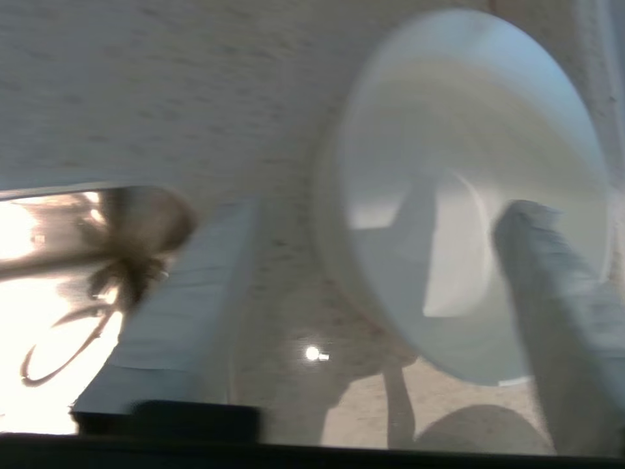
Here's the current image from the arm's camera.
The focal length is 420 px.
Input: What's the camera depth reading for point (73,161) (mm)? Leave out the unit.
Output: 141
Input: Under 300 millimetres from the camera, point (137,79)?
Output: Yes
Input: If I'm looking through this camera, how far away is point (146,51) (mm)? Leave out the unit.
Output: 153
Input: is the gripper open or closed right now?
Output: the gripper is open, with its two fingers spread apart.
Input: Depth to the white bowl at (476,195), please. (in mm) Leave out the unit.
Output: 177
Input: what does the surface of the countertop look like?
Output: it's a pale surface with small darker speckles all over it.
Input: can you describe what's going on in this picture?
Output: a gripper with two pale, wrapped-looking fingers is held over a speckled counter, with one finger reaching into an empty white bowl or cup. a shiny metallic object sits off to the left, reflecting bright light. shadows fall across the counter and the picture is a bit blurry.
